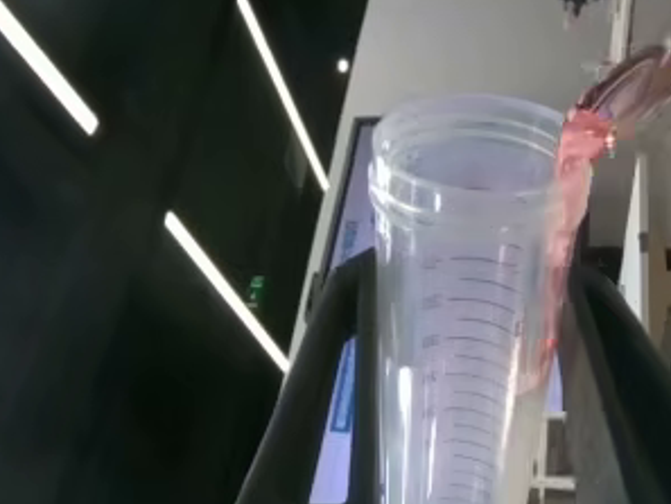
estimated depth of the surface at x=654, y=249: 149 centimetres
depth to the surface at x=640, y=206: 154 centimetres
the surface at x=294, y=227 distance to camera: 719 centimetres
Distance (the surface at x=66, y=28, the surface at x=640, y=206): 462 centimetres
range the surface at x=396, y=91 to the surface at x=654, y=249: 304 centimetres
measured depth of the surface at x=175, y=91: 596 centimetres
camera-nearest of the surface at x=98, y=68 and the surface at x=396, y=91: the surface at x=396, y=91
